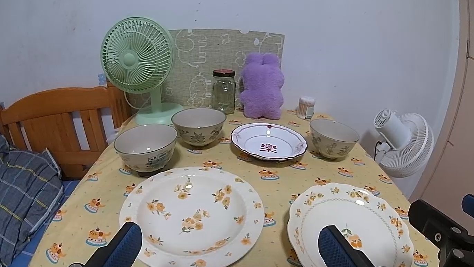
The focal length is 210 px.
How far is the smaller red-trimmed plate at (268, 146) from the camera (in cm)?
47.7
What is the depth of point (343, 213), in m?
0.316
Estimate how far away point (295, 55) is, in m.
0.658
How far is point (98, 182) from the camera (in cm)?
36.7
